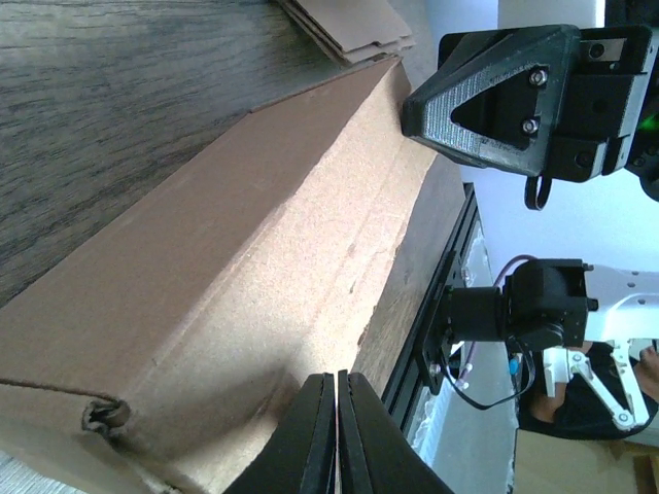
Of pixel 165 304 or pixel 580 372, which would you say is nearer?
pixel 165 304

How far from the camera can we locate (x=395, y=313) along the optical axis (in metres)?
0.378

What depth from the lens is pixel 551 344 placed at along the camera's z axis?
0.394m

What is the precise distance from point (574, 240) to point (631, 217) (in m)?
0.090

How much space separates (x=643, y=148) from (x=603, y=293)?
17.6 centimetres

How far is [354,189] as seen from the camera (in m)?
0.129

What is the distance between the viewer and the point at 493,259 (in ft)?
2.561

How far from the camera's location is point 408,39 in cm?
37.4

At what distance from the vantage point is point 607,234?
2.204 ft

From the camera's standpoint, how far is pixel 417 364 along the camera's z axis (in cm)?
40.8

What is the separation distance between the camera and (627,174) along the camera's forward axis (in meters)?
0.613

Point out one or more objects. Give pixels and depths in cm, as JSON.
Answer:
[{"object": "paper box", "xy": [238, 268], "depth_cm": 8.5}, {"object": "wooden table", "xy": [124, 93], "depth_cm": 16.3}]

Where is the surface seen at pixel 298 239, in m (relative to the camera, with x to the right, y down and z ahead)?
(-0.009, -0.003, 0.102)

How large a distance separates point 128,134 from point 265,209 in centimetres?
9.8

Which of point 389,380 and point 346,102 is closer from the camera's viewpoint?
point 346,102

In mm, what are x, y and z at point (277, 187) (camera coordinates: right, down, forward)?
(-15, -17, 109)

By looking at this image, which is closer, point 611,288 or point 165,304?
point 165,304

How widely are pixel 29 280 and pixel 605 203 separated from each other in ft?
2.471
